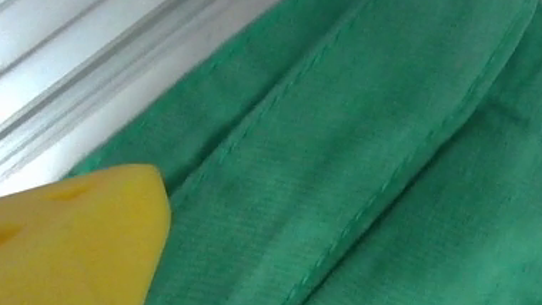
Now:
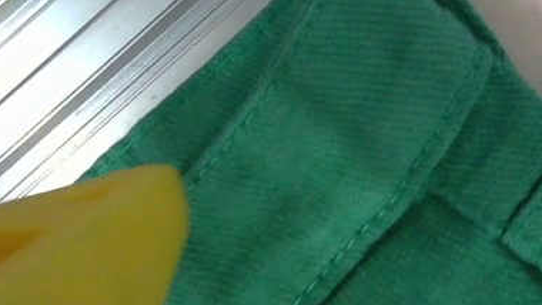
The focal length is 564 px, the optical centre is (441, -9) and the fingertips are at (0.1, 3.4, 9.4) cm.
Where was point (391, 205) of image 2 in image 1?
[462, 107]
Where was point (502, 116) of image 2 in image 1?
out of view
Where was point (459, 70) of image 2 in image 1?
out of view
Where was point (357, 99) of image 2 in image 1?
[441, 15]
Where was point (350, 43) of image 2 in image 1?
out of view
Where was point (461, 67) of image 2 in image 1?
out of view
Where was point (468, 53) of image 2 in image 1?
out of view
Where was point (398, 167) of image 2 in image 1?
[468, 75]
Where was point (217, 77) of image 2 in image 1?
[301, 4]
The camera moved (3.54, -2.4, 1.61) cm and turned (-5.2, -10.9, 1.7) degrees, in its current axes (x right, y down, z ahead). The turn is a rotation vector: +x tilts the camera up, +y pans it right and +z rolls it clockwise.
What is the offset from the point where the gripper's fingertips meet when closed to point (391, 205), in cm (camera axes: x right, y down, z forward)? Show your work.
Match in image 1: (462, 107)
Lens distortion: small
With the camera's turn undone = (462, 107) rotated by (5.2, 10.9, -1.7) degrees = (573, 54)
Disparity in x = 573 - 391 = 182 px
Pixels from centre = 573 - 441 = 132 px
Depth = (focal length × move right - pixels from centre × move ahead) / disparity = (564 × 3.54 - 132 × 1.61) / 182 = (1996.56 - 212.52) / 182 = 1784.04 / 182 = 9.8 cm
Right of the camera = (x - centre x) × depth / focal length = (391 - 441) × 9.8 / 564 = -0.9 cm
Down from the camera = (y - centre y) × depth / focal length = (205 - (-9)) × 9.8 / 564 = 3.7 cm
Offset = (right, down, depth) - fingertips = (-0.9, 3.7, 9.8) - (0.1, 3.4, 9.4) = (-1.0, 0.3, 0.4) cm
If I closed now, would that point be between the fingertips? yes
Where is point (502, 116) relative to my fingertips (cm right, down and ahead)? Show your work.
Match in image 1: out of view, so can't triangulate
Depth by eye ≈ 10.0 cm
Right of the camera = (x - centre x) × depth / focal length = (502 - 441) × 10.0 / 564 = 1.1 cm
Down from the camera = (y - centre y) × depth / focal length = (116 - (-9)) × 10.0 / 564 = 2.2 cm
Offset = (right, down, depth) - fingertips = (1.1, 2.2, 10.0) - (0.1, 3.4, 9.4) = (1.0, -1.2, 0.6) cm
If I closed now, would that point be between the fingertips? maybe
